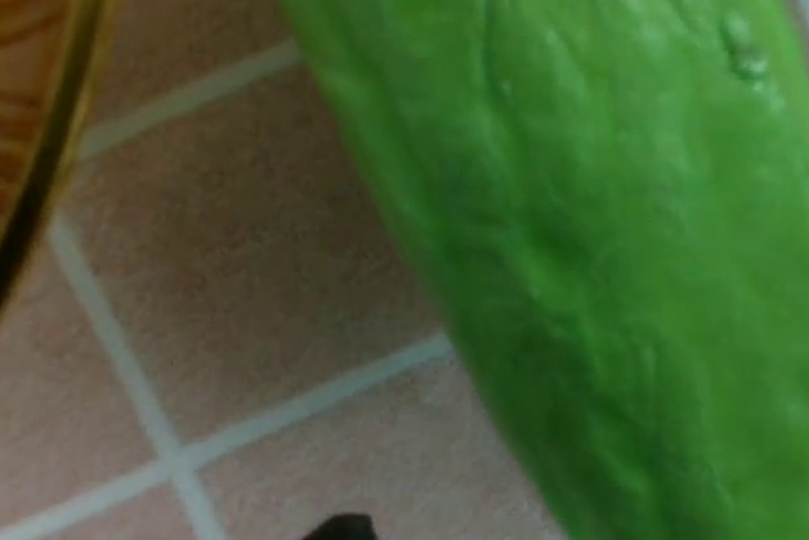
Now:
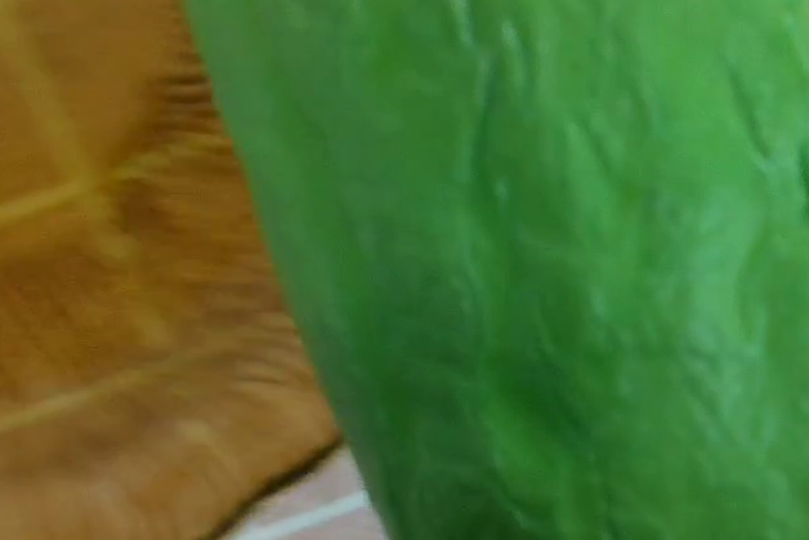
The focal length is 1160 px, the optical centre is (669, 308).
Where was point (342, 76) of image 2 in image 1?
moved
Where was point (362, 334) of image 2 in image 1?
moved
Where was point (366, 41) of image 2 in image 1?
moved
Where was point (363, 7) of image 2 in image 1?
moved
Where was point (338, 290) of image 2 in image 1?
moved
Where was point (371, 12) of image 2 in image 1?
moved
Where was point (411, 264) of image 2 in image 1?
moved
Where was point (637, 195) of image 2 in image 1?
moved
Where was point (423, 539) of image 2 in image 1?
on the gripper
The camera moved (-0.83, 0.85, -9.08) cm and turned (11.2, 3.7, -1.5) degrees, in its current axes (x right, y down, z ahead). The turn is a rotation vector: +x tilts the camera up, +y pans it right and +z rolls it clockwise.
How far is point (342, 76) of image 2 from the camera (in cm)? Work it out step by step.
Match in image 1: it moved, so can't triangulate
Depth by eye ≈ 7.1 cm
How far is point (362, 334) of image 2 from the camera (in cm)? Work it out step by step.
Match in image 1: it moved, so can't triangulate
Depth by eye ≈ 7.4 cm
